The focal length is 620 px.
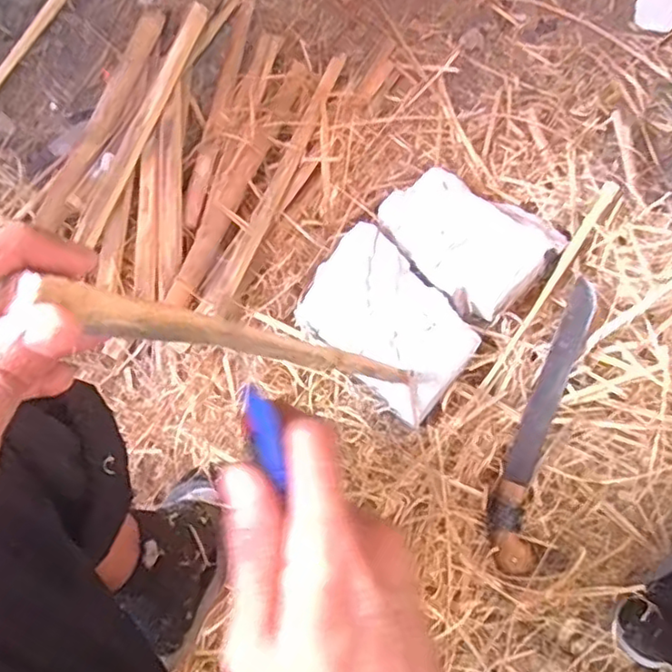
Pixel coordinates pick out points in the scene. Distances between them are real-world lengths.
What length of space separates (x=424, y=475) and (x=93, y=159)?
578 mm

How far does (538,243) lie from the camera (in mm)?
700

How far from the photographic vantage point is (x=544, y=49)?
0.926 metres

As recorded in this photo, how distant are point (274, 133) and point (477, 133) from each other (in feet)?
0.927

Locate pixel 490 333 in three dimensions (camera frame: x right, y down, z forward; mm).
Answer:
(178, -3, 711)

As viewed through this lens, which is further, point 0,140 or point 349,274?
point 0,140

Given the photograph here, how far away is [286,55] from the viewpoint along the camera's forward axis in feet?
2.988

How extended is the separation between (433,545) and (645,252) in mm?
407

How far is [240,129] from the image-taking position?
2.758 feet

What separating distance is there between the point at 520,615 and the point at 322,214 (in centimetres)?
52.3

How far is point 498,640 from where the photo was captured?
2.141 ft

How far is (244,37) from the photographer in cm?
92.0

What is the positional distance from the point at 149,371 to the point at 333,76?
1.638 ft

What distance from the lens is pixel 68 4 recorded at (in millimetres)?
944

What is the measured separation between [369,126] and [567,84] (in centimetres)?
30.1

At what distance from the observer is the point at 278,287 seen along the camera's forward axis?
754 mm

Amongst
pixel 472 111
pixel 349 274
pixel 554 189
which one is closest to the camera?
pixel 349 274

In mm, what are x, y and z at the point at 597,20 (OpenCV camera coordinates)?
(400, -482, 944)

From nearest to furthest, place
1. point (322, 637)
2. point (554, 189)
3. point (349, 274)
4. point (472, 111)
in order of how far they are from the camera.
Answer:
point (322, 637), point (349, 274), point (554, 189), point (472, 111)

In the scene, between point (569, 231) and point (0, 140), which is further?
point (0, 140)

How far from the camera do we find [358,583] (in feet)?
0.670

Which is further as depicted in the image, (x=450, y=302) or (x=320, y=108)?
(x=320, y=108)

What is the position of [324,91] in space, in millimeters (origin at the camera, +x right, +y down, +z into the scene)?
(-16, -350, 884)
